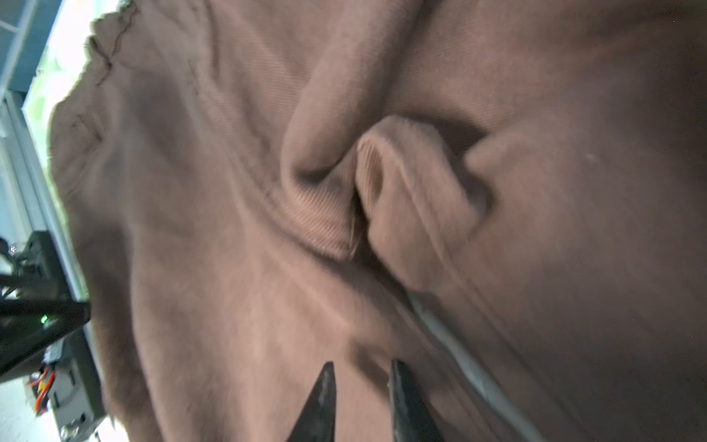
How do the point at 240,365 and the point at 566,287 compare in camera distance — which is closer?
the point at 566,287

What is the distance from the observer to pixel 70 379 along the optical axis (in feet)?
0.70

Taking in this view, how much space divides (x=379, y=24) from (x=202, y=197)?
5.03 inches

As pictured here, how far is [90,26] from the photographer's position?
0.21 m

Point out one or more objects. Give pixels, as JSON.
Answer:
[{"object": "pale strip", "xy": [458, 355]}]

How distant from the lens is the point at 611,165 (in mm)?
76

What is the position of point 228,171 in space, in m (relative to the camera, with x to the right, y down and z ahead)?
(-0.068, -0.027, 0.131)

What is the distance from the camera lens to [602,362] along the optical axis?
3.35 inches

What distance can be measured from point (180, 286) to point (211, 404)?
6.5 cm

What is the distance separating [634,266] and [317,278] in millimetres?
111

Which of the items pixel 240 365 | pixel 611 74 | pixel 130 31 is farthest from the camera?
pixel 130 31

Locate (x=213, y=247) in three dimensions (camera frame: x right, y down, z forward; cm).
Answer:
(-8.3, 1.1, 14.3)

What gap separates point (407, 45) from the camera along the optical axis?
94mm

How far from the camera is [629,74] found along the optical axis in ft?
0.25

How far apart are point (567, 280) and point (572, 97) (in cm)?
5.7

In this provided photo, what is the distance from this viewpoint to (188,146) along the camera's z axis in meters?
0.15

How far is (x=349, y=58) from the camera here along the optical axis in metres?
0.09

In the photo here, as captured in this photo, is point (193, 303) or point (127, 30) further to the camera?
point (127, 30)
